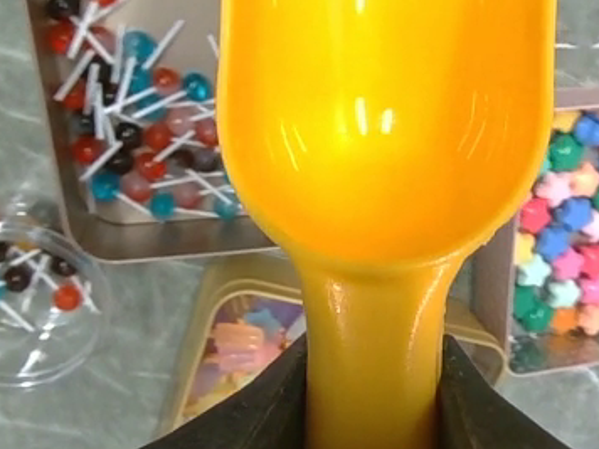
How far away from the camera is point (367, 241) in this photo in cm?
11.1

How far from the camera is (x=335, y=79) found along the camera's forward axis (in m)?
0.133

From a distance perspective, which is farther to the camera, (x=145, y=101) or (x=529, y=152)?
(x=145, y=101)

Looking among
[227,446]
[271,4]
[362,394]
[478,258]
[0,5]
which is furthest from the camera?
[478,258]

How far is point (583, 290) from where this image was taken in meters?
0.426

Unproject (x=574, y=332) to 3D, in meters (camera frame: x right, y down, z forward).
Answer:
(0.194, 0.076, 0.443)

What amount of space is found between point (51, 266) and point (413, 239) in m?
0.306

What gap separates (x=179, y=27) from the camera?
0.343m

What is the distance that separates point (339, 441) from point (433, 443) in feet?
0.055

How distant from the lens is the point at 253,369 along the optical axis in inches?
15.90

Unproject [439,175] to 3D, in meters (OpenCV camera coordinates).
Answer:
(0.026, -0.009, 0.122)

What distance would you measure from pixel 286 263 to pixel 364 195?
0.893 ft

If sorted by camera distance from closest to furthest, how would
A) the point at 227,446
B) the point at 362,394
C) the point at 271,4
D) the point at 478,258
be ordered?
the point at 227,446
the point at 362,394
the point at 271,4
the point at 478,258

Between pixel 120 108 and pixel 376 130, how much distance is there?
237 mm

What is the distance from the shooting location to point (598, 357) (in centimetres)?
41.1

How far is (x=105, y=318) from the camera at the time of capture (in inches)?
15.71

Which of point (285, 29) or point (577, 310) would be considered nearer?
point (285, 29)

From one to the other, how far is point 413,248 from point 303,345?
0.035 meters

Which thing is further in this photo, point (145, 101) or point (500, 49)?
point (145, 101)

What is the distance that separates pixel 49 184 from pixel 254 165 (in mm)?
275

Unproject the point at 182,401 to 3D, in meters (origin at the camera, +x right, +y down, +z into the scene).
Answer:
(-0.062, 0.095, 0.363)

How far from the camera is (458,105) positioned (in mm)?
126

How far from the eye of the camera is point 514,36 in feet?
0.390
